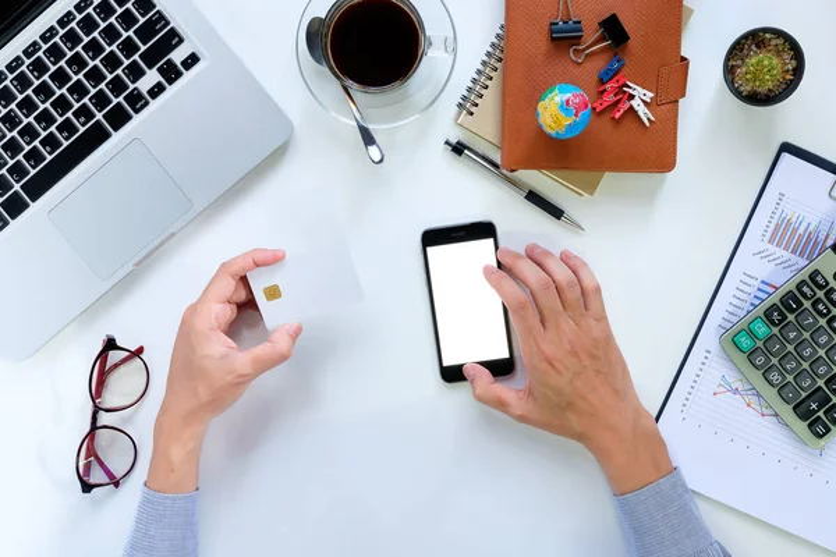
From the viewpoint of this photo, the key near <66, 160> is 75 cm away.
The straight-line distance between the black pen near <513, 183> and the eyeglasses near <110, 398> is 41 cm.
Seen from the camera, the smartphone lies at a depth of 82 cm.
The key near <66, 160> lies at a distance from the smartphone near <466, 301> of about 35 cm.
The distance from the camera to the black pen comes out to 81 cm.
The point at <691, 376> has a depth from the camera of 82 cm.
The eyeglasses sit 84 cm from the camera.
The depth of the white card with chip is 79 cm.
